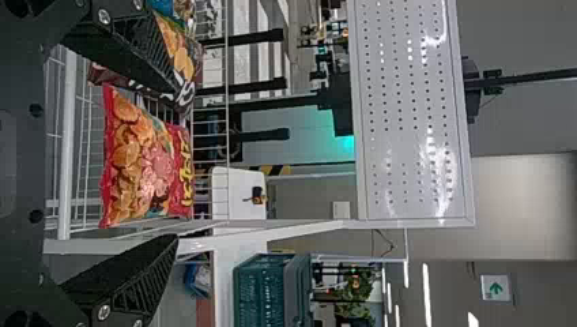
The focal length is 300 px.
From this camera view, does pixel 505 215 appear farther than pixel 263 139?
Yes

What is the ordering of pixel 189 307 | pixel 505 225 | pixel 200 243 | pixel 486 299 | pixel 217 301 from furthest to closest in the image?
1. pixel 486 299
2. pixel 189 307
3. pixel 505 225
4. pixel 217 301
5. pixel 200 243

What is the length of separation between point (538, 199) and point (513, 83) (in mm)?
1033

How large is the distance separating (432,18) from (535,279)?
9.640 ft

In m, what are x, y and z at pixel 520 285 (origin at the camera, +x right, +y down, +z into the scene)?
(2.031, 1.099, 2.612)

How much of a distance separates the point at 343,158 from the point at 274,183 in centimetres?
55.2

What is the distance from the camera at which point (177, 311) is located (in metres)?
2.133

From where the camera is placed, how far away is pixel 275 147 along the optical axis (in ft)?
7.587

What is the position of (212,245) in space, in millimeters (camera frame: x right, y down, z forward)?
(-91, 95, 336)

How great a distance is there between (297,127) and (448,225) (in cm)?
185.6

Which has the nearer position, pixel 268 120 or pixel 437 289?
pixel 268 120

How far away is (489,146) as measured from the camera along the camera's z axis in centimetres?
250.0

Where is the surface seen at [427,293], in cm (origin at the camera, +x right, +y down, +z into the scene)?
(134.2, 130.5, 291.6)

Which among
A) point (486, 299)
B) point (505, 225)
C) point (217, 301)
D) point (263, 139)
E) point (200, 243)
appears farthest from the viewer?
point (486, 299)

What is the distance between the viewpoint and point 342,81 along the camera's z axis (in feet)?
5.043

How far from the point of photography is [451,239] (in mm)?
1980

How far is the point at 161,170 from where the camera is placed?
42.5cm

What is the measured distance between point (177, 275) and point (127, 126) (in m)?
2.090

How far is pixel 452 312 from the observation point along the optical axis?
9.260ft

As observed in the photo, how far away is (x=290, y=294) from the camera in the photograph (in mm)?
1044

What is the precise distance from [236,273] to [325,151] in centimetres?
133.6

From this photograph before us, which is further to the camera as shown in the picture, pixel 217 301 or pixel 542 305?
pixel 542 305

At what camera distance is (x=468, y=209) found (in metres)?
0.497
